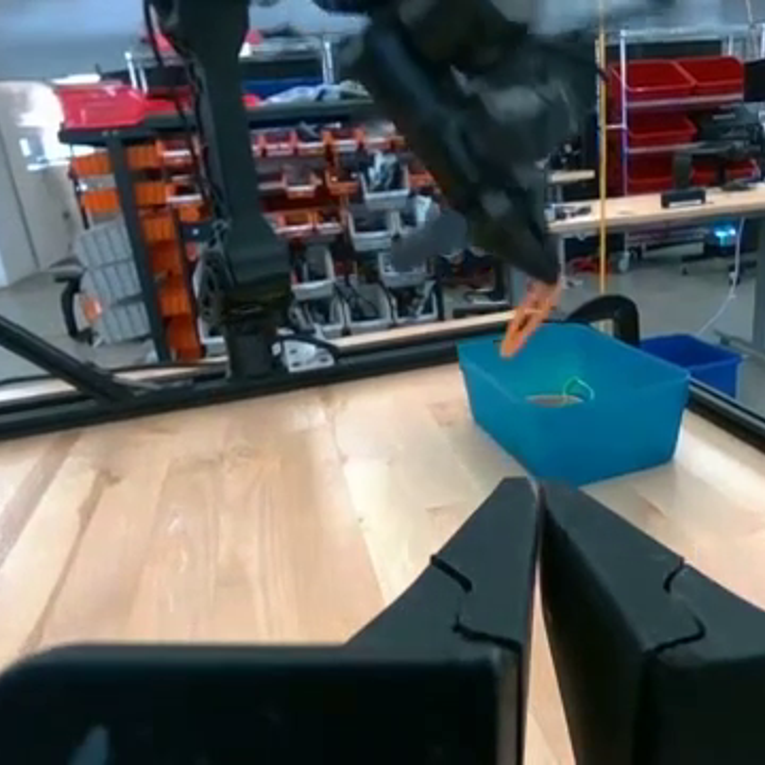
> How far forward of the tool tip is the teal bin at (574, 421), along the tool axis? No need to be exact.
34cm more.
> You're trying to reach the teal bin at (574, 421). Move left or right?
Right, no doubt.
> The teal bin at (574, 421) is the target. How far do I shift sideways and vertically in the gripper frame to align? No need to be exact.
You'd move 7cm right and 13cm down.
